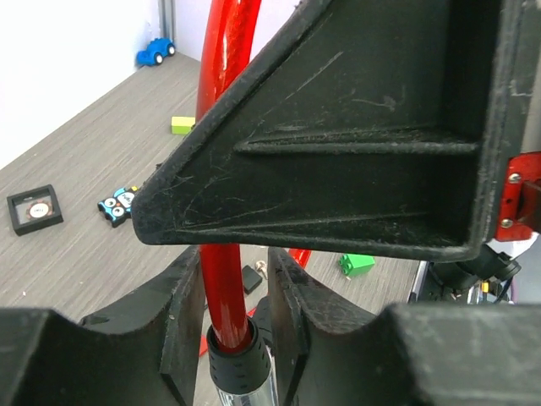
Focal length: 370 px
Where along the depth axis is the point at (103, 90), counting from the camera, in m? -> 0.769 meters
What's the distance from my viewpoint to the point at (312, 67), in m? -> 0.075 meters
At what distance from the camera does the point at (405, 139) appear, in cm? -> 7.5 centimeters
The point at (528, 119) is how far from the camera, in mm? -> 70 millimeters
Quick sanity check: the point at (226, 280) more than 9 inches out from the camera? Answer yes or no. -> no
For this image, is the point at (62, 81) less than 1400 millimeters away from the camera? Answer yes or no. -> yes
